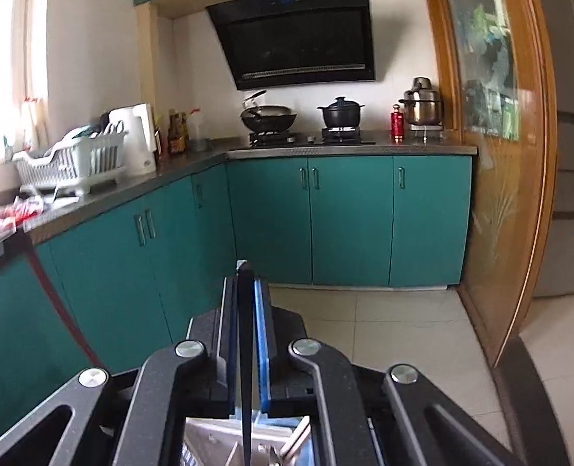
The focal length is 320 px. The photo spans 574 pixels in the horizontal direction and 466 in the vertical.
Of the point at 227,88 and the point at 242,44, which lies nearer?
the point at 242,44

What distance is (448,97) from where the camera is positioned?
1634 mm

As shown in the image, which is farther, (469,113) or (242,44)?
(242,44)

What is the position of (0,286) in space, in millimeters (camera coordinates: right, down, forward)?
(-569, 127, 439)

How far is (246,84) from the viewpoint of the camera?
1.848 metres

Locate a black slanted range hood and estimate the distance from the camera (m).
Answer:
(298, 38), 1.567 m

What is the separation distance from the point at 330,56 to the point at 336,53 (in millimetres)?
45

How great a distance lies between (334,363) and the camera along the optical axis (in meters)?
0.074

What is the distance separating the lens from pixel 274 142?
1.654 meters

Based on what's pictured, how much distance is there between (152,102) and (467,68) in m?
1.795

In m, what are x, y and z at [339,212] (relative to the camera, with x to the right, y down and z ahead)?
(0.265, -0.102, 1.582)

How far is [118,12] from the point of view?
50.19 inches

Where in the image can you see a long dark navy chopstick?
(246,388)

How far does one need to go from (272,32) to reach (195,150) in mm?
829

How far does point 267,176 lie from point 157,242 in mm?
724

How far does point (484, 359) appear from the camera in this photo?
1.109 m

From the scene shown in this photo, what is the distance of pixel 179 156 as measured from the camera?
1529 mm

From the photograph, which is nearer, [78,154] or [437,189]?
[78,154]

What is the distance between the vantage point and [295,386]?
0.071 meters
